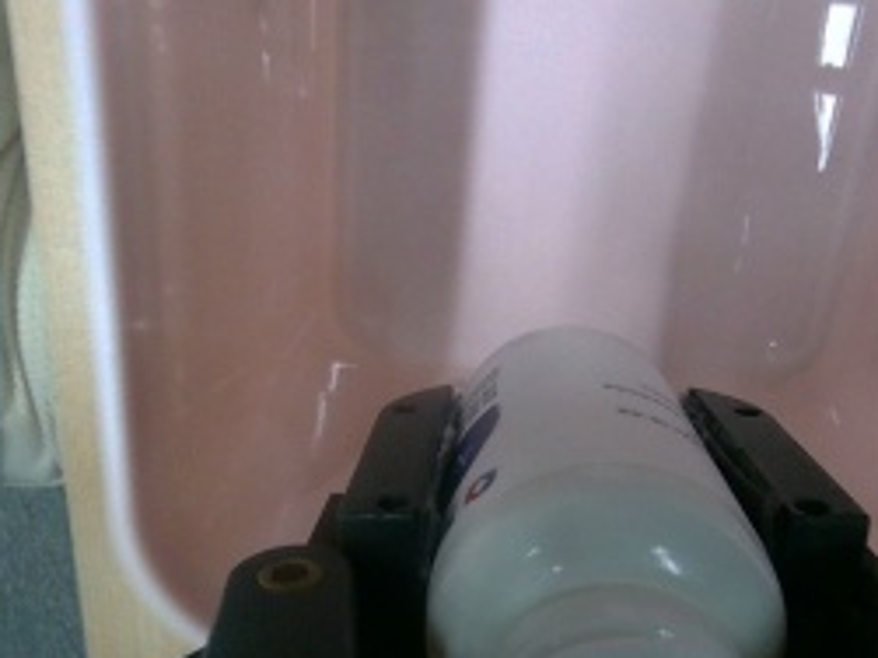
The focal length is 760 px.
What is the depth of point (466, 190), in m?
0.203
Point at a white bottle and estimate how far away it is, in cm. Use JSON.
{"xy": [603, 607], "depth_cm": 6.2}
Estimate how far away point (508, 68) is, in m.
0.191
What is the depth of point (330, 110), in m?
0.194
